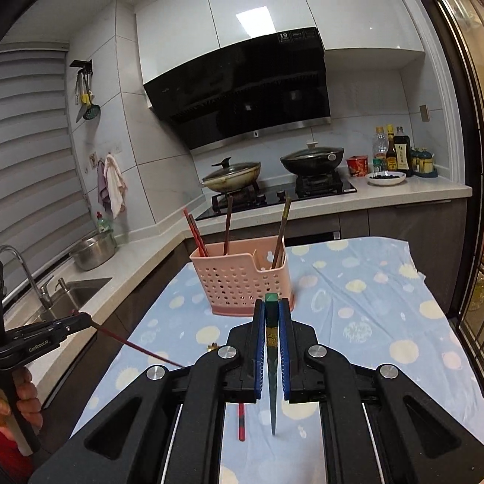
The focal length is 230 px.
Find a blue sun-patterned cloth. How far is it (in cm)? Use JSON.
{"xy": [361, 291], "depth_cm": 45.9}
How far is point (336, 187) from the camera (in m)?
1.015
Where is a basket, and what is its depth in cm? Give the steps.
Pixel: (235, 279)
Edge pixels: (236, 240), (248, 316)
Size in the image = √((248 - 236)² + (316 - 240)²) = 77 px
True size ≈ 15.9 cm
Depth = focal length × true size / size in the image = 230 × 15.9 / 77 = 47.5 cm
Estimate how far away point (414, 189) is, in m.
0.805
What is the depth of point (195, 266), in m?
0.446
